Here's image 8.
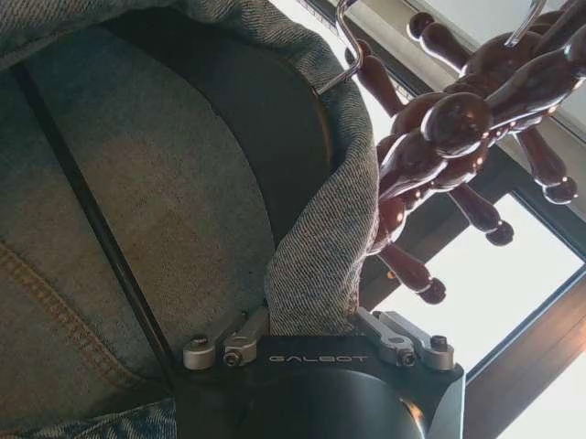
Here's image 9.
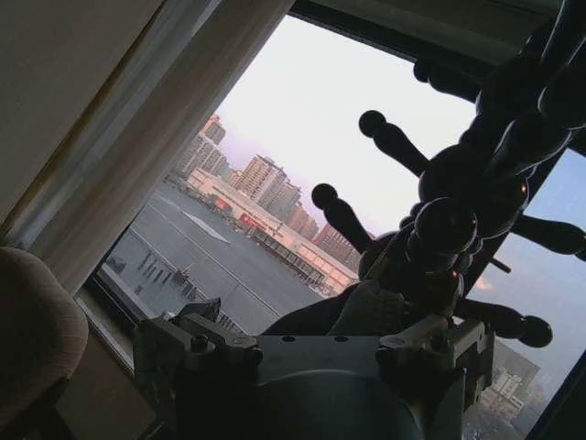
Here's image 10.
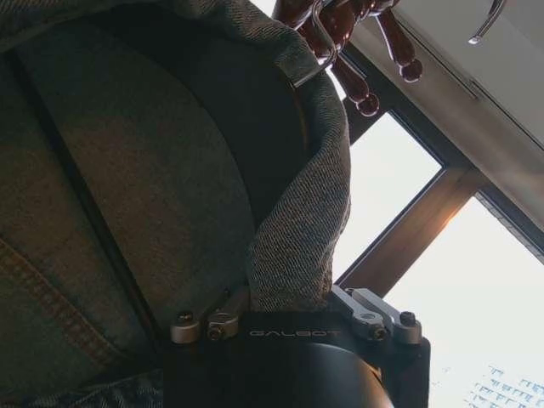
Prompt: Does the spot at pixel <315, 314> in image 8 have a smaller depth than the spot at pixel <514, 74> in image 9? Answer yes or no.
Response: Yes

